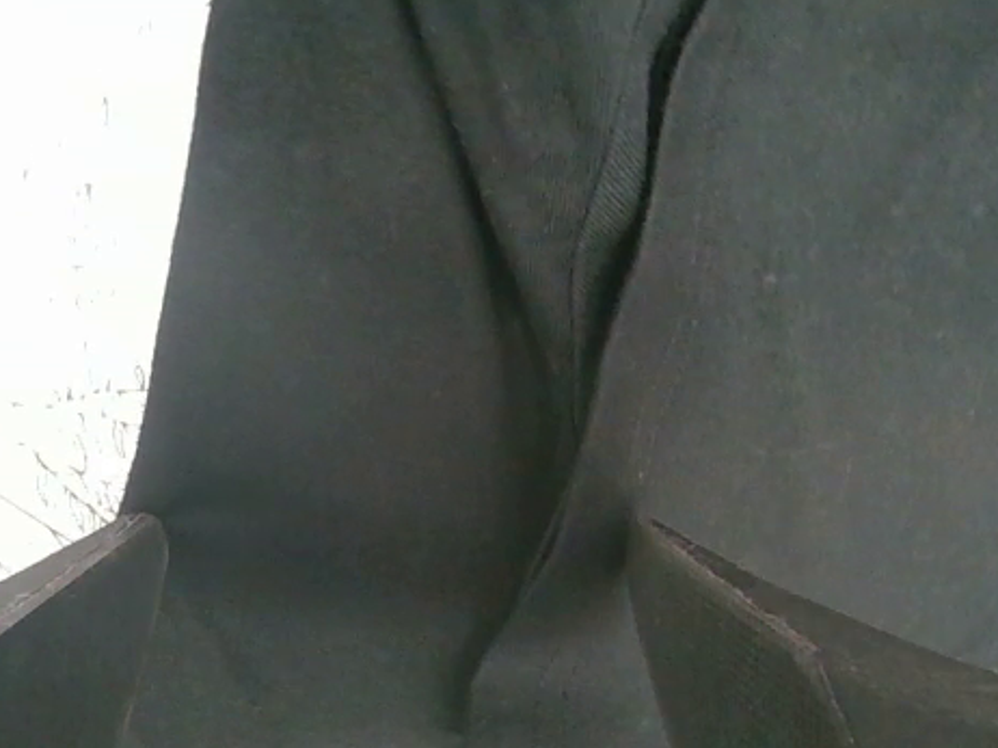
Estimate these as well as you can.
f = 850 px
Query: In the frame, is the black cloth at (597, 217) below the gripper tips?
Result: No
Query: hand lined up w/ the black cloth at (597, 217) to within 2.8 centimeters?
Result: No
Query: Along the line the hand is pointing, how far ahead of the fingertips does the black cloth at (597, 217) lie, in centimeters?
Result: 3.0
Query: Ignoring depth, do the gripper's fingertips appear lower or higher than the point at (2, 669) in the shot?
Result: Higher
